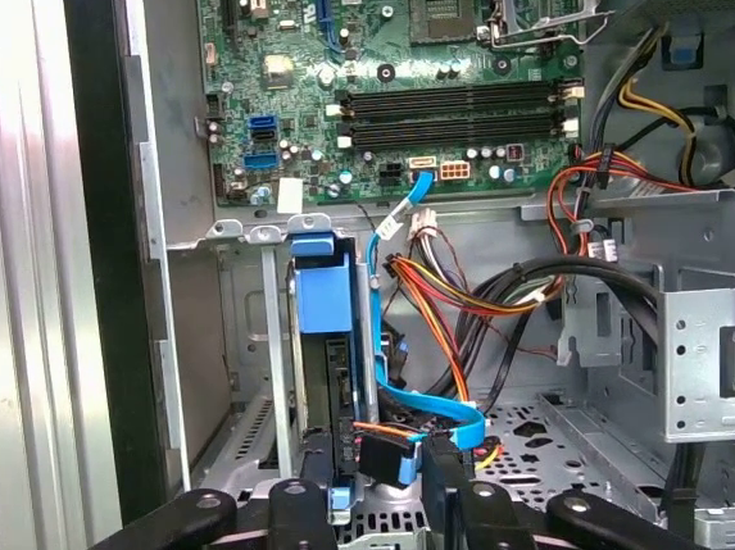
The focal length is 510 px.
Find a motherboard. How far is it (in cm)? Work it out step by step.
Pixel: (355, 76)
Edges: (204, 82), (580, 82)
Span in the image = 580 - 204 = 376 px
Actual span ≈ 24.6 cm
Depth = focal length × actual span / span in the image = 510 × 24.6 / 376 = 33.4 cm
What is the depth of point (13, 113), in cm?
36.9
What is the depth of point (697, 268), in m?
0.228
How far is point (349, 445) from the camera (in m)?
0.209
